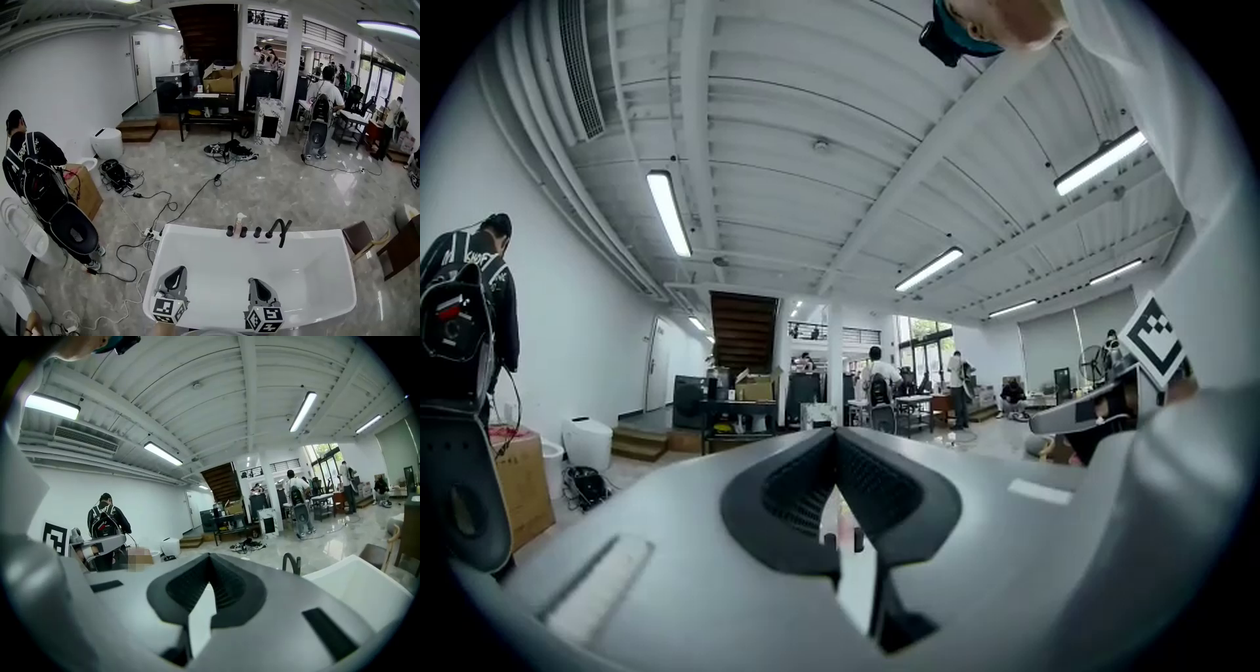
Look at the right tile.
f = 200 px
Between the spot at pixel [933, 401] and the spot at pixel [783, 378], the one lying at greater depth is the spot at pixel [933, 401].
Between the spot at pixel [884, 187] and the spot at pixel [820, 206], the one lying at greater depth is the spot at pixel [820, 206].
Between the spot at pixel [817, 234] and the spot at pixel [800, 271], the one lying at greater depth is the spot at pixel [800, 271].
The segment joining the spot at pixel [817, 234] and the spot at pixel [848, 348] has a length of 3.99 metres.
The camera is separated from the spot at pixel [848, 348] by 5.89 metres.
